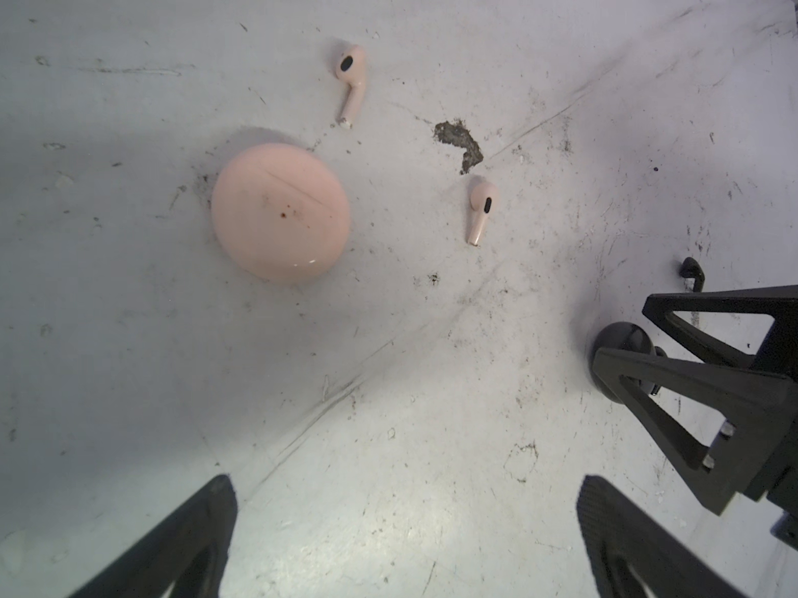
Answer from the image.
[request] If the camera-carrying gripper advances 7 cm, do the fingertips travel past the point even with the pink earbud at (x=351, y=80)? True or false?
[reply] false
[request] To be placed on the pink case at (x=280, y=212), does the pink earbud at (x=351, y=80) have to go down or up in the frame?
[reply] down
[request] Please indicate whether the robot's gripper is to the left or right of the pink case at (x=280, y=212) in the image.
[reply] right
